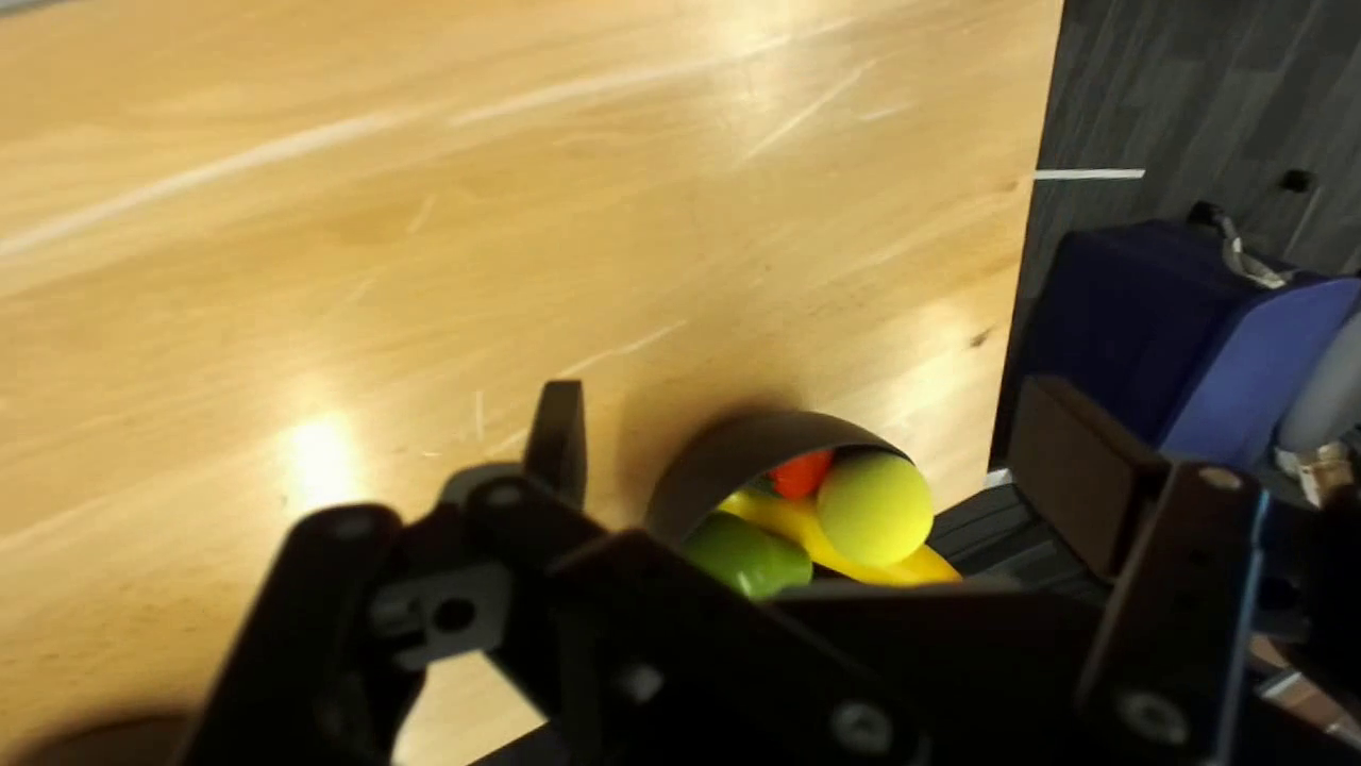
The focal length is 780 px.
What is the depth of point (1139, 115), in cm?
189.1
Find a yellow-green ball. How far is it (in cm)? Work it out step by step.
Location: (876, 514)
Edge pixels: (863, 452), (886, 565)
Span in the image = √((886 - 863)² + (565 - 452)²) = 115 px
Real span ≈ 6.3 cm
Depth = focal length × real span / span in the image = 780 × 6.3 / 115 = 42.7 cm
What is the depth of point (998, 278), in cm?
47.1
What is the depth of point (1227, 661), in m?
0.07
